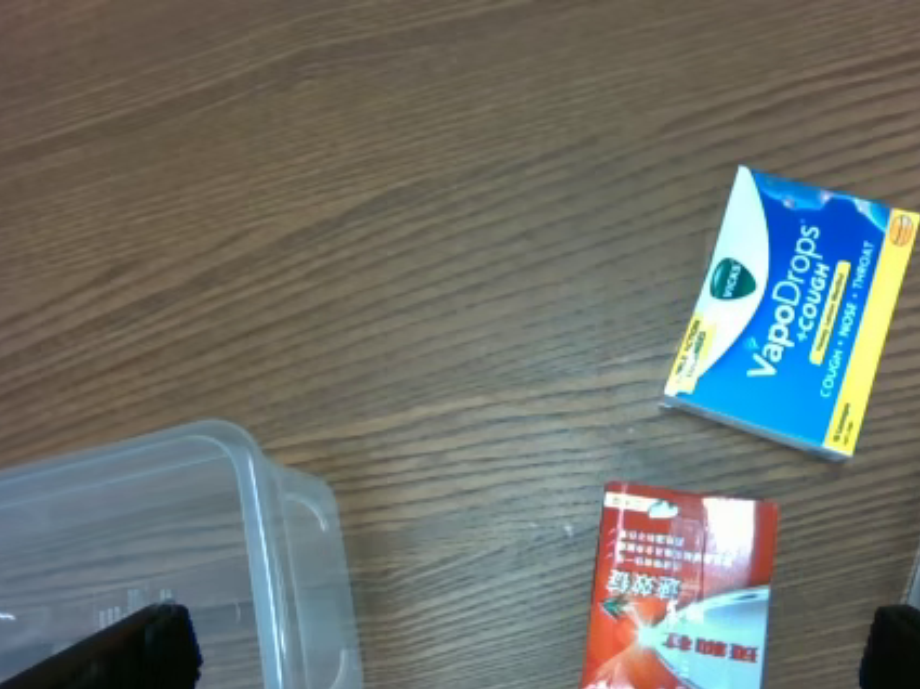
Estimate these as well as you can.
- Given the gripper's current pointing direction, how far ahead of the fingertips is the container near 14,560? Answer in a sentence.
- The container near 14,560 lies ahead of the gripper tips, along the gripper axis, by 21.5 cm.
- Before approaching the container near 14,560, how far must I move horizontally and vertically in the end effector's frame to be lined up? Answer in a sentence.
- To center the container near 14,560 on the tool axis, the gripper moves 26.2 cm to the left and 15.9 cm down.
